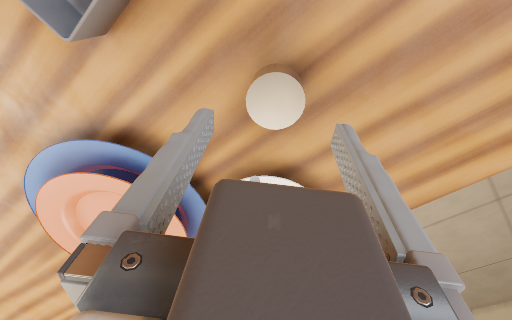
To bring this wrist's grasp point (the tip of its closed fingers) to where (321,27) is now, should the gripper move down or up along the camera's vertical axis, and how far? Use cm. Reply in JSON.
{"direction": "up", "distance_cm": 9.5}

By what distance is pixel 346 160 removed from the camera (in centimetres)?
13.2

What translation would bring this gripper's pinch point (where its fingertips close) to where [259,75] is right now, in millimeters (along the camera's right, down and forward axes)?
(-9, -53, 50)

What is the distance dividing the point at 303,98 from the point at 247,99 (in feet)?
0.165

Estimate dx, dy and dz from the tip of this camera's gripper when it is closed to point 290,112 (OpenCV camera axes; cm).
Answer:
(2.0, -2.2, 6.0)

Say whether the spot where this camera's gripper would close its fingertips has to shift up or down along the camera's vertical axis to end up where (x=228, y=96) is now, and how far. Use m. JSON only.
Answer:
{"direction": "up", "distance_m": 0.045}

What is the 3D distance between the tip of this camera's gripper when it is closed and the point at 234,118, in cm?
11.3

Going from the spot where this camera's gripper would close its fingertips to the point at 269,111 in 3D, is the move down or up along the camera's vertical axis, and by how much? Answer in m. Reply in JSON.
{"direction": "up", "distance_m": 0.023}

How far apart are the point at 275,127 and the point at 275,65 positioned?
5.7 centimetres

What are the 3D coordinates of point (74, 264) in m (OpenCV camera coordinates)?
(-0.047, 0.027, 0.064)

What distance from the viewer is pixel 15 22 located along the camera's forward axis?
234 millimetres

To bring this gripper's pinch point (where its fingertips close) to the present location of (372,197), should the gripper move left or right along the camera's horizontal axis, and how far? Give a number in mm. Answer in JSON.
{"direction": "right", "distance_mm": 36}

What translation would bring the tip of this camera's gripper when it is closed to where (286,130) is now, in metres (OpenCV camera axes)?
(0.022, -0.011, 0.108)

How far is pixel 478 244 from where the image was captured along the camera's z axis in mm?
1579

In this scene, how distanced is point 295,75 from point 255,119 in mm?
54

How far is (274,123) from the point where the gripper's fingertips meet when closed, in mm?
69

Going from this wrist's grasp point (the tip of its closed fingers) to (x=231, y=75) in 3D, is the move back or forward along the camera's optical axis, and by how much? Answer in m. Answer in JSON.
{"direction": "forward", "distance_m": 0.079}

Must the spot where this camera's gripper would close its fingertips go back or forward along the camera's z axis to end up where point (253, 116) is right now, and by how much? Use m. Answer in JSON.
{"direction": "forward", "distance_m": 0.065}

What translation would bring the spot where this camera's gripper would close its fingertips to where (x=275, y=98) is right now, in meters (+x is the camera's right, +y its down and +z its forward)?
(0.006, -0.033, 0.054)

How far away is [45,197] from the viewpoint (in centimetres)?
30.2
